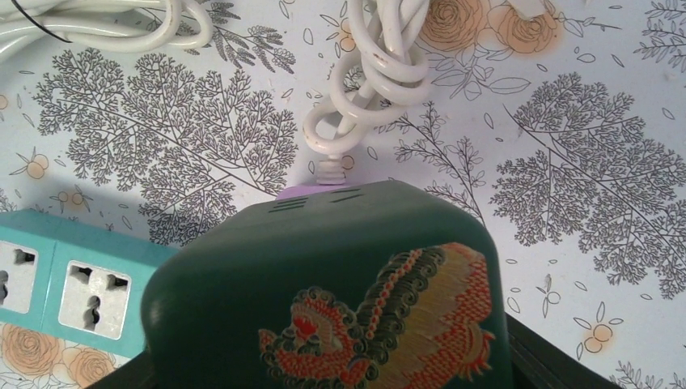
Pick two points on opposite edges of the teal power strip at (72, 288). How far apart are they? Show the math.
Actual size ≈ 5.7 cm
Endpoints: (59, 336), (90, 226)
Apparent size = √((90 − 59)² + (336 − 226)²) = 114 px
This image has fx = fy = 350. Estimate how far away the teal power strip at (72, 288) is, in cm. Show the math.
Depth = focal length × actual size ÷ apparent size = 350 × 5.7 ÷ 114 = 17.5 cm
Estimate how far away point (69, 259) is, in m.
0.169
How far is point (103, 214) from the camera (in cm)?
19.9
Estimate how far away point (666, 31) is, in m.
0.172
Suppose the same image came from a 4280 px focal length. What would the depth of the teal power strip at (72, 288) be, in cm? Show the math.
Depth = focal length × actual size ÷ apparent size = 4280 × 5.7 ÷ 114 = 214.0 cm
